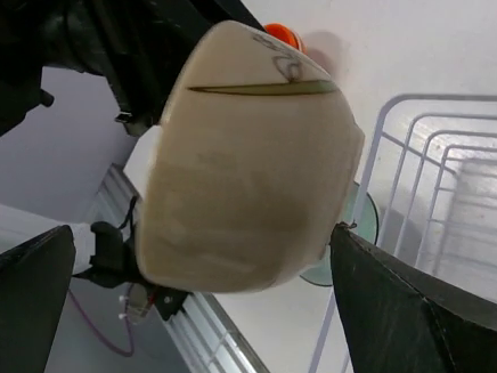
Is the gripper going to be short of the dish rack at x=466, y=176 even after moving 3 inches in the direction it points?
yep

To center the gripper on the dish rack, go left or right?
right

